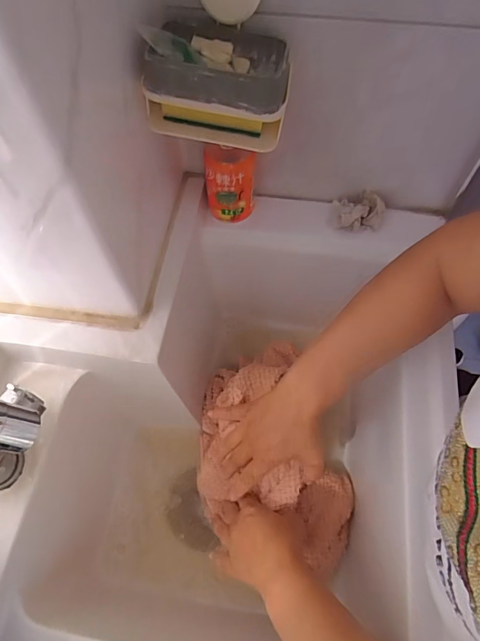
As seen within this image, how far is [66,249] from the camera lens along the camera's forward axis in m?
0.37

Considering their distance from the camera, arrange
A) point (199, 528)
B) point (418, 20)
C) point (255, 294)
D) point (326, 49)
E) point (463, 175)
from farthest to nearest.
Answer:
1. point (255, 294)
2. point (199, 528)
3. point (463, 175)
4. point (326, 49)
5. point (418, 20)

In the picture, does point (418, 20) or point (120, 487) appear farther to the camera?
point (120, 487)

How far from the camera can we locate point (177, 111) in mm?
383

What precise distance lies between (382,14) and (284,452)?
41.7cm

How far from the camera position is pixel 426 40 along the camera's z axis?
0.37 metres

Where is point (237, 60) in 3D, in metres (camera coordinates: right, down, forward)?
(-0.002, -0.238, 0.377)

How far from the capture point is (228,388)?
521mm

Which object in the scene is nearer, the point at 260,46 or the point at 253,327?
the point at 260,46

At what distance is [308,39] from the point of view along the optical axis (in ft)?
1.26

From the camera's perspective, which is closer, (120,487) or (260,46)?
(260,46)

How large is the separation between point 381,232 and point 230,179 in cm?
20.9

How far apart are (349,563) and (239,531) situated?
0.17 meters

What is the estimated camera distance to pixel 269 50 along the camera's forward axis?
14.66 inches

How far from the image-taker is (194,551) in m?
0.55

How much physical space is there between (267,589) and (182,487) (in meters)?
0.22

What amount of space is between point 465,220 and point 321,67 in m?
0.21

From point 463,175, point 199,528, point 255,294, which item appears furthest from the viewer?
point 255,294

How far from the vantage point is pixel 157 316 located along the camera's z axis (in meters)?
0.46

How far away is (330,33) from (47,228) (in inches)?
12.11

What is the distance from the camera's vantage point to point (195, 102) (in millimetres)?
357

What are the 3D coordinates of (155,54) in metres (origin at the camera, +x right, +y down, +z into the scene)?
(-0.068, -0.215, 0.332)

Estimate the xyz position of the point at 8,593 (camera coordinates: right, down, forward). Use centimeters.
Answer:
(-21.7, 25.5, 38.6)
